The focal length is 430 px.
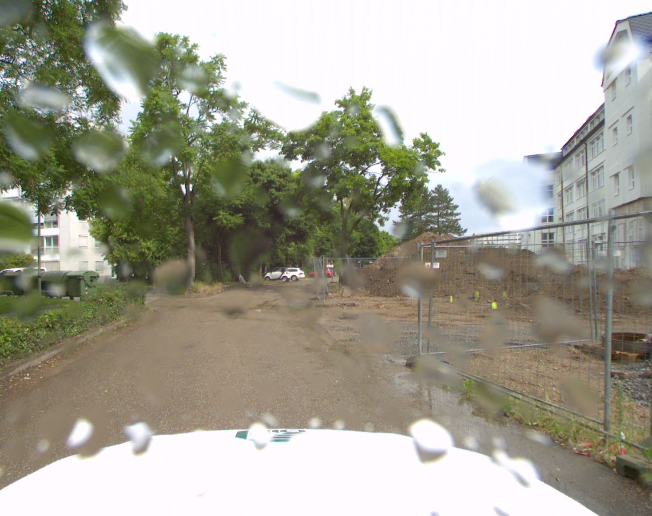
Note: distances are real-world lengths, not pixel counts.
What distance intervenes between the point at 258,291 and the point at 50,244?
35077 mm

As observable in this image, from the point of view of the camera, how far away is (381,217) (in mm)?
29304

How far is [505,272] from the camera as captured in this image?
833 inches

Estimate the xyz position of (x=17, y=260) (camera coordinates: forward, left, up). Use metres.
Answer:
(42.45, 33.60, -0.19)

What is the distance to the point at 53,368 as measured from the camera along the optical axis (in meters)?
6.31

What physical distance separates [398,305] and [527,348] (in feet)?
31.2

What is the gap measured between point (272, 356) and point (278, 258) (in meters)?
43.4

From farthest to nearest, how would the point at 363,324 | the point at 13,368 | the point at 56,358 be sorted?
the point at 363,324 > the point at 56,358 > the point at 13,368

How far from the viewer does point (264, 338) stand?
10.2 meters

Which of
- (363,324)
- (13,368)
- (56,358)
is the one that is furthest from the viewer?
(363,324)

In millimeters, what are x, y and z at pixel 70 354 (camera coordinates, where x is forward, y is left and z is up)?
(7332, 4749, -1759)

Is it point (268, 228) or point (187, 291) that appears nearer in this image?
point (187, 291)

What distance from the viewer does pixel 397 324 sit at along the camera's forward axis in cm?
1320

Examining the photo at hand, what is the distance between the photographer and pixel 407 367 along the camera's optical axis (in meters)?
7.17

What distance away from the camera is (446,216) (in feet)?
272

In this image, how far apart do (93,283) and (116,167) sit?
11882mm

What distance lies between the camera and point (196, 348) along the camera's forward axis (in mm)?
8525

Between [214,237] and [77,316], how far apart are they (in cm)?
2158

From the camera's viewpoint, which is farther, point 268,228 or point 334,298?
point 268,228

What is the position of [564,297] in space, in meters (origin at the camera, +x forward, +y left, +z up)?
(17.09, -8.44, -1.44)

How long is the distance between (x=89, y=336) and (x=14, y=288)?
15.5 m

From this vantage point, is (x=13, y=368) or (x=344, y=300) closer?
(x=13, y=368)

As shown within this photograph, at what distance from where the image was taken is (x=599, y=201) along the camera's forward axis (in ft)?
190
